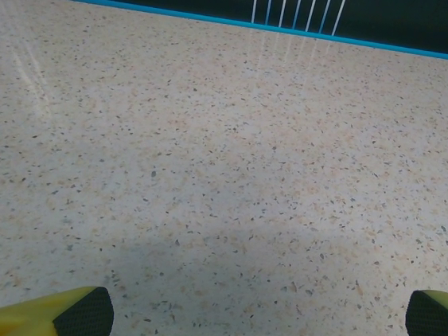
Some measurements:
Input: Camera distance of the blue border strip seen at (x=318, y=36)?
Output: approx. 15 inches
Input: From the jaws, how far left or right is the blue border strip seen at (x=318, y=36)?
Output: 3 inches to the right
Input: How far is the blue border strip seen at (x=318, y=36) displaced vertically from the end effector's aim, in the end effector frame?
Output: 3 inches up
